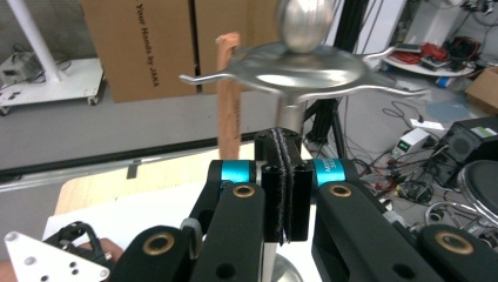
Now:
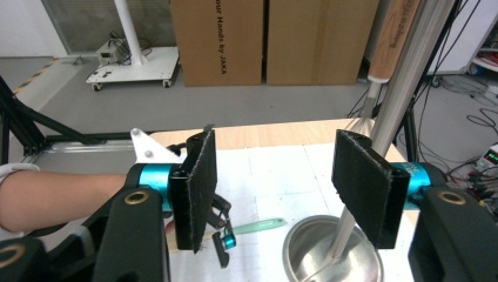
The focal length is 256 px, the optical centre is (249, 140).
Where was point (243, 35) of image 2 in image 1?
[172, 46]
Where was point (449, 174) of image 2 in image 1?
[372, 165]
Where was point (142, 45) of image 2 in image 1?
[58, 58]
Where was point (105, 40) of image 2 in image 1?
[8, 54]
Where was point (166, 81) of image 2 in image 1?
[91, 98]
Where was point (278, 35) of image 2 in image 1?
[209, 44]
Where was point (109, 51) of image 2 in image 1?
[14, 67]
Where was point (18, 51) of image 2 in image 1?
out of view
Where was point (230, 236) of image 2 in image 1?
out of view
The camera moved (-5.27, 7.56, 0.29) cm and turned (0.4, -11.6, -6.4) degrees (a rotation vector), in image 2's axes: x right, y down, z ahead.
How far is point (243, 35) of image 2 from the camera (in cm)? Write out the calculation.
In image 1: (172, 46)
Lens distortion: small
Without the rotation = (172, 46) rotated by (-0.4, 11.6, 6.4) degrees = (236, 46)
Parallax in y = 46 - 35 = 11 px
Pixels from centre = 46 - 140 = -94 px
Depth = (focal length × move down - pixels from centre × move ahead) / parallax = (256 × 7.56 - (-94) × 0.29) / 11 = (1935.36 - (-27.26)) / 11 = 1962.62 / 11 = 178.4 cm
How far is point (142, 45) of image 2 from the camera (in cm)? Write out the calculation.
In image 1: (58, 58)
Lens distortion: small
Without the rotation = (58, 58) rotated by (-0.4, 11.6, 6.4) degrees = (138, 53)
Parallax in y = 53 - 45 = 8 px, too small to triangulate
Depth by eye ≈ 244.2 cm
